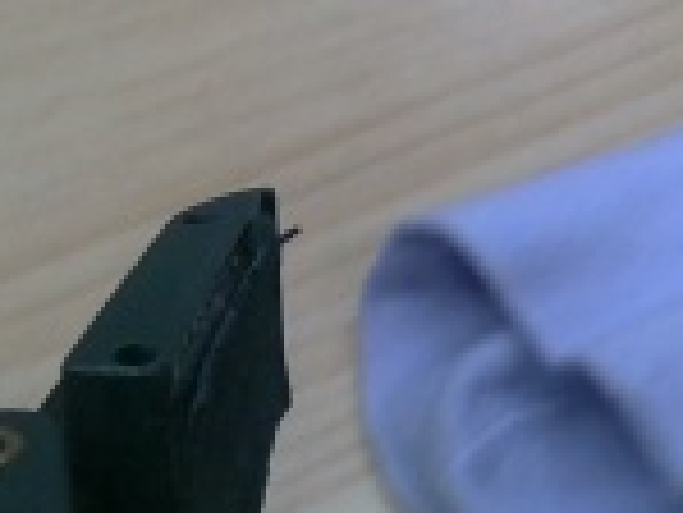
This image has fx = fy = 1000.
1. The point at (589,345) and the point at (2,162): which one is nearer to the camera?
The point at (589,345)
2. camera to the point at (465,222) distance pls
Give it in m. Roughly is fine.
0.18m
3. what's the gap in depth from the point at (520,437) to the point at (48,322)
Give it in m. Roughly is fine.
0.03m
4. How far apart, point to point, are the point at (465,222) and the point at (520,437), in m? Roughly is fine.
0.04m
